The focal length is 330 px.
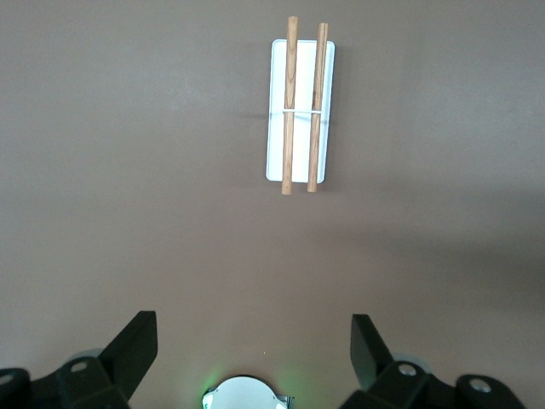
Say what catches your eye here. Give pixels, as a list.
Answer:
- rack (302, 105)

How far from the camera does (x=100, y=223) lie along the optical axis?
2.144 ft

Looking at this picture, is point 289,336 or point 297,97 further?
point 289,336

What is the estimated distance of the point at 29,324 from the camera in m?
0.717

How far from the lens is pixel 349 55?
55.9 centimetres

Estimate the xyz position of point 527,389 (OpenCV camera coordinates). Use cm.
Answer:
(52.5, 37.7, 68.3)

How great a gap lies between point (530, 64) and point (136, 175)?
2.345 feet

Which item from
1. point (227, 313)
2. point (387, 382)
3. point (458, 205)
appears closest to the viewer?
point (387, 382)

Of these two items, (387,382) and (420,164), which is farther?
(420,164)

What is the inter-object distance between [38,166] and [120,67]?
0.834ft

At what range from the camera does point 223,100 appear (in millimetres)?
588

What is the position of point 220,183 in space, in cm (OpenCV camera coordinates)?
(-10.2, -4.6, 62.2)

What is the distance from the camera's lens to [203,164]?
61.5cm

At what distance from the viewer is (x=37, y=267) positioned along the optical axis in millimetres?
684

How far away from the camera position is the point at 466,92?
0.561 meters

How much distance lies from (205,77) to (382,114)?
318 millimetres

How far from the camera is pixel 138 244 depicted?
659mm

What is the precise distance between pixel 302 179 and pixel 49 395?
526 millimetres
